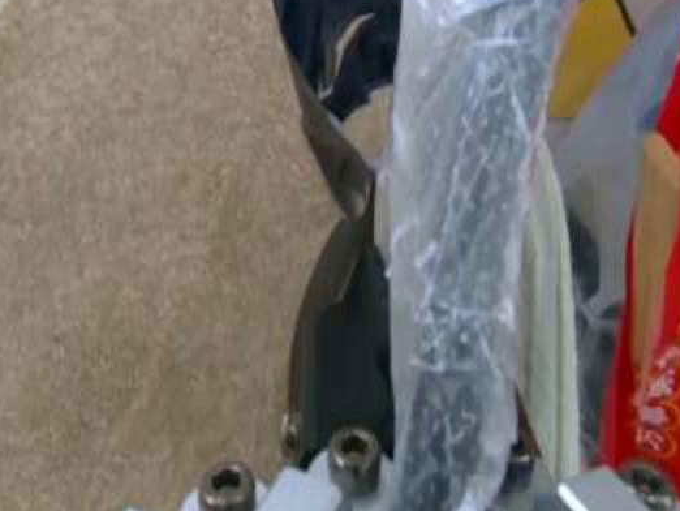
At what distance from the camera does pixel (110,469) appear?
About 320 mm
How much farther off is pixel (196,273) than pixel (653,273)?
About 211 mm
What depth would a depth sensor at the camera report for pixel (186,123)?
About 383 mm
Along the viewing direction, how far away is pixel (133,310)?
About 346 mm
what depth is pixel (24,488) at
About 312 mm
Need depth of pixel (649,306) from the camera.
About 150 mm
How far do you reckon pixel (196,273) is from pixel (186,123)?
About 73 mm
